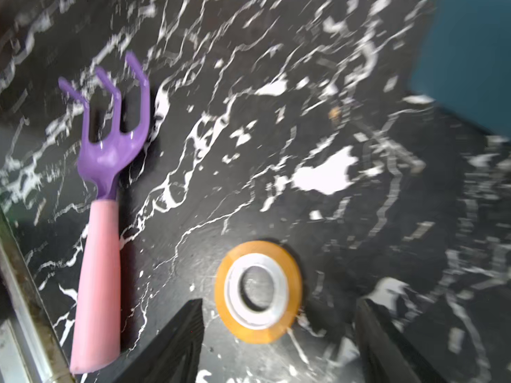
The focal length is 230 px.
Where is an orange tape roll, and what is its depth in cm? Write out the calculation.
Pixel: (258, 327)
Edges: (215, 292), (301, 292)
Apparent span = 301 − 215 = 86 px
Physical span ≈ 5.4 cm
Distance from the camera = focal length × physical span ÷ apparent span = 230 × 5.4 ÷ 86 = 14.4 cm
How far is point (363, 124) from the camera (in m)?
0.153
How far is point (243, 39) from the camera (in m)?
0.193
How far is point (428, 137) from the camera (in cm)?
14.1
